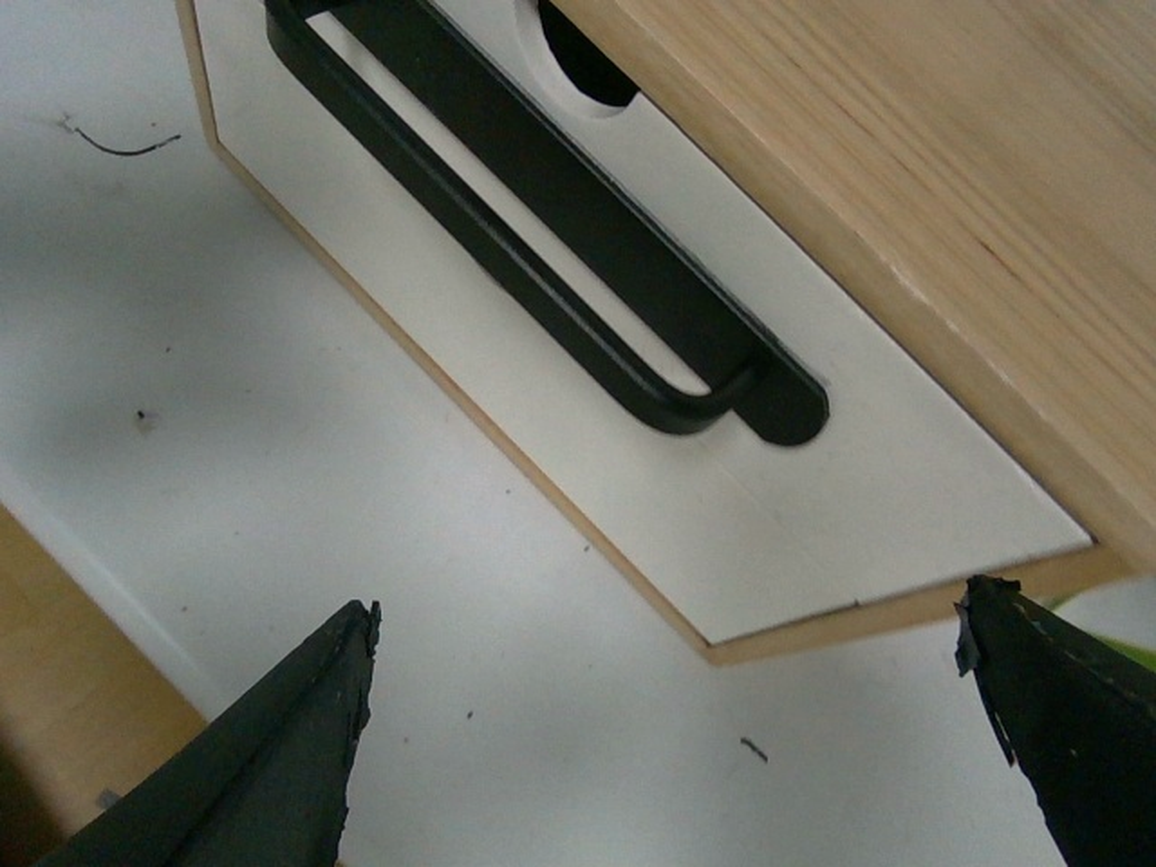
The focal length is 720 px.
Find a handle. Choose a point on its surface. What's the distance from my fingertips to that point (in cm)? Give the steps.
Where the fingertips would meet: at (635, 603), depth ≈ 10.0 cm
Handle: at (725, 344), depth ≈ 18.9 cm
Ahead = object depth - fingertip depth = 18.9 - 10.0 = 8.9 cm
Right of the fingertips ≈ 3.1 cm
Down from the fingertips ≈ -4.8 cm
Straight-line distance = √(ahead² + right² + down²) = √(8.9² + 3.1² + (-4.8)²) = 10.6 cm
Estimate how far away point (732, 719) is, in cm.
32.7
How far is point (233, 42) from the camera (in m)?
0.278
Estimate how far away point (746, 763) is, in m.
0.321
